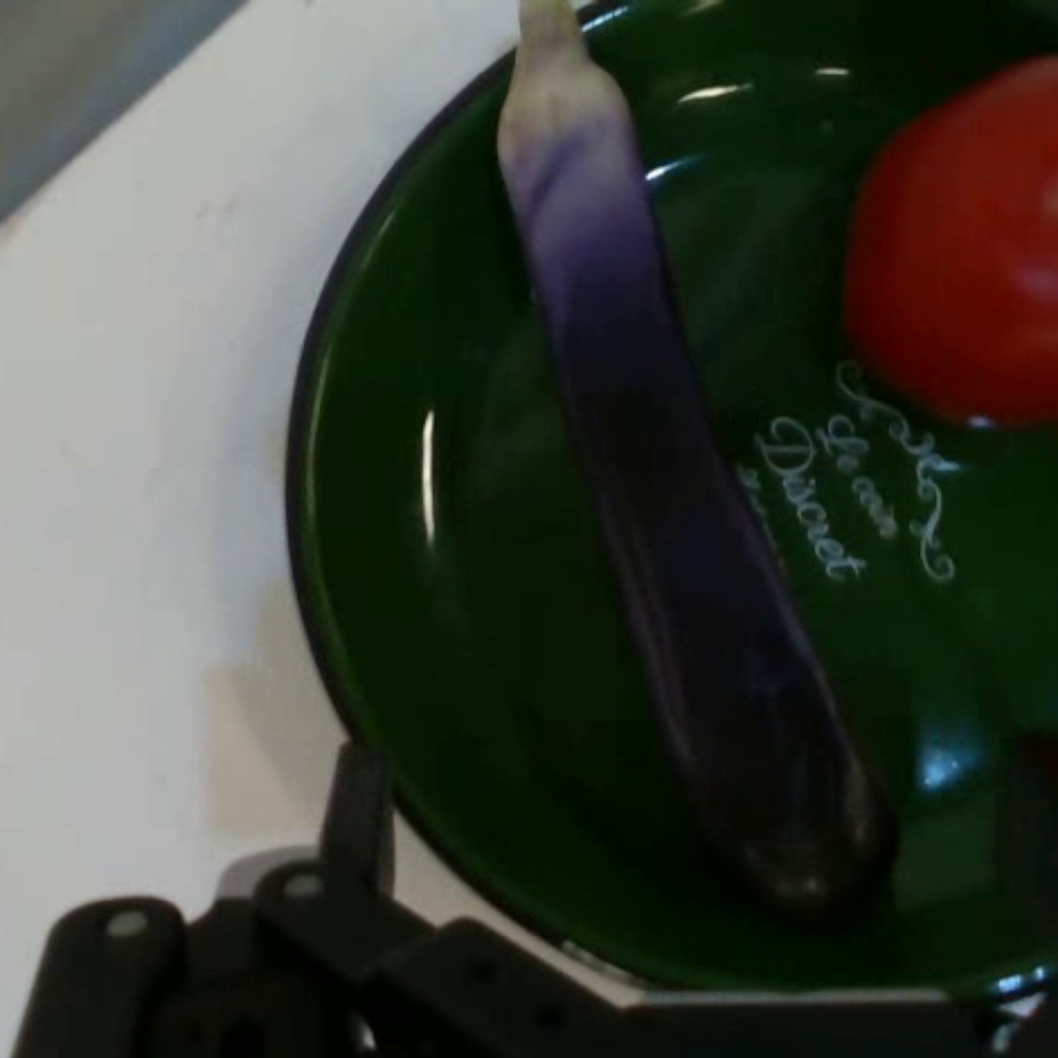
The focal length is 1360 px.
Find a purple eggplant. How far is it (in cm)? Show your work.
Pixel: (788, 800)
Edges: (515, 75), (831, 916)
Size in pixels = √((831 − 515)² + (916 − 75)²) = 898 px
Actual size ≈ 18.6 cm
Depth = focal length × actual size / size in pixels = 1360 × 18.6 / 898 = 28.2 cm
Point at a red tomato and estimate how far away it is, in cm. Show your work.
Pixel: (1005, 226)
Edges: (1001, 75), (1001, 422)
Size in pixels = 422 − 75 = 347 px
Actual size ≈ 6.5 cm
Depth = focal length × actual size / size in pixels = 1360 × 6.5 / 347 = 25.5 cm
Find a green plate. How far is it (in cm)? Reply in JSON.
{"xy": [973, 568], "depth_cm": 30.1}
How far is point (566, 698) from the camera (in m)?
0.310
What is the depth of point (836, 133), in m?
0.311
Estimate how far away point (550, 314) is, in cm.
29.2
